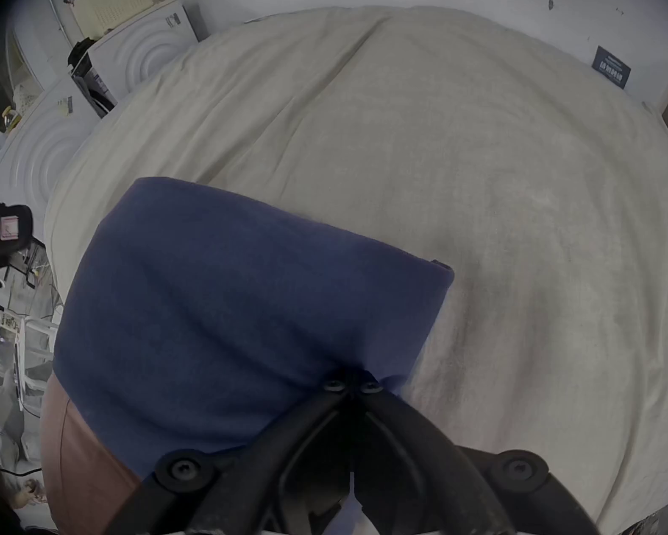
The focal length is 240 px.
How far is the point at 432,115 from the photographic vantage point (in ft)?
0.556

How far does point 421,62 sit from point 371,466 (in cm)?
37.0

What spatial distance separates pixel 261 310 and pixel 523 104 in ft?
1.024

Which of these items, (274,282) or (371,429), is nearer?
(371,429)

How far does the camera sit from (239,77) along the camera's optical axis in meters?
0.262

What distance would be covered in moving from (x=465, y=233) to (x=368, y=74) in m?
0.215

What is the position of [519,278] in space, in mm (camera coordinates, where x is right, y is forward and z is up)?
(108, 113, -7)

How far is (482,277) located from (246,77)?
0.373m

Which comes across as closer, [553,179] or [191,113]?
[553,179]

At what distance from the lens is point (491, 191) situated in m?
0.136

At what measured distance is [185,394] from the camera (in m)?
0.103

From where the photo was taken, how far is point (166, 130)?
0.243 m

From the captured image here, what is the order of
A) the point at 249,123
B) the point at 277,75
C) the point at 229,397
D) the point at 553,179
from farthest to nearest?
the point at 277,75, the point at 249,123, the point at 553,179, the point at 229,397

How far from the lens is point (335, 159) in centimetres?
16.3

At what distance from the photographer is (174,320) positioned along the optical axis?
109 millimetres

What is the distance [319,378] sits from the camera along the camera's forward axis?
4.34 inches

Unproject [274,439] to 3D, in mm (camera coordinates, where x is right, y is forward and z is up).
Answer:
(-18, 58, -50)
